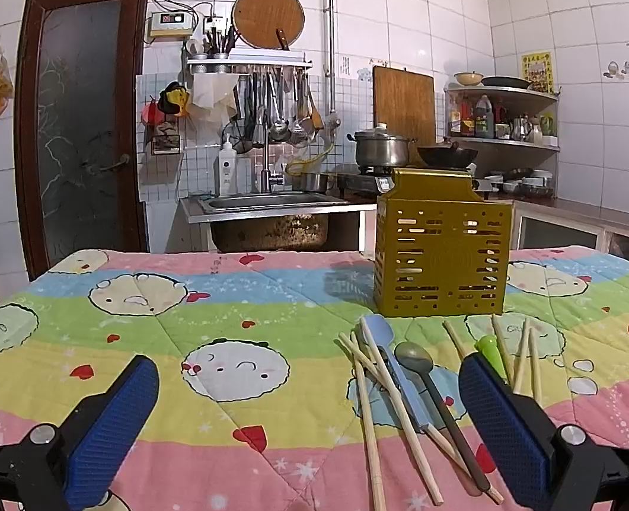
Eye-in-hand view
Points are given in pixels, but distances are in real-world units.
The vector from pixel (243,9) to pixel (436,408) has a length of 72.9 inches.
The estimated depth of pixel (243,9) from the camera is 58.1 inches.
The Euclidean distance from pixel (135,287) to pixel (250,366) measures 10.1 inches.
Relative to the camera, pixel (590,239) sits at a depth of 50.1 inches.
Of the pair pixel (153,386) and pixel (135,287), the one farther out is pixel (135,287).
